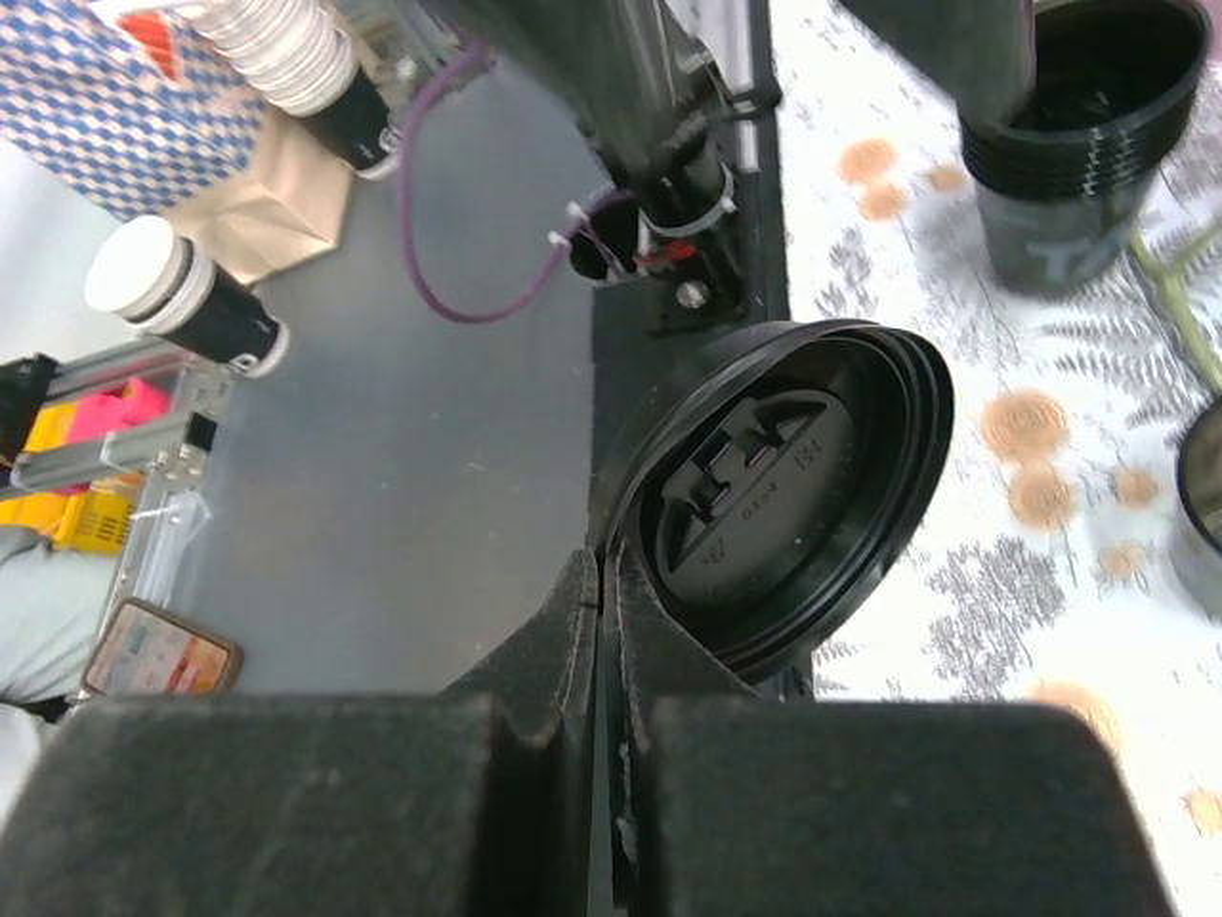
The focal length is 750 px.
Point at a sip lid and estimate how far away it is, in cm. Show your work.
Pixel: (138, 262)
Opposite edges: (115, 314), (159, 217)
Size in the image = √((159 - 115)² + (314 - 217)²) = 107 px
Real size ≈ 8.7 cm
Depth = focal length × real size / size in the image = 750 × 8.7 / 107 = 61.0 cm
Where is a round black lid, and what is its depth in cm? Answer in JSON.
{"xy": [770, 482], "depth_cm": 16.8}
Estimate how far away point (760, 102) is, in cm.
54.1
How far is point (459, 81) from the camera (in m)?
0.74
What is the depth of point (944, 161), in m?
0.47
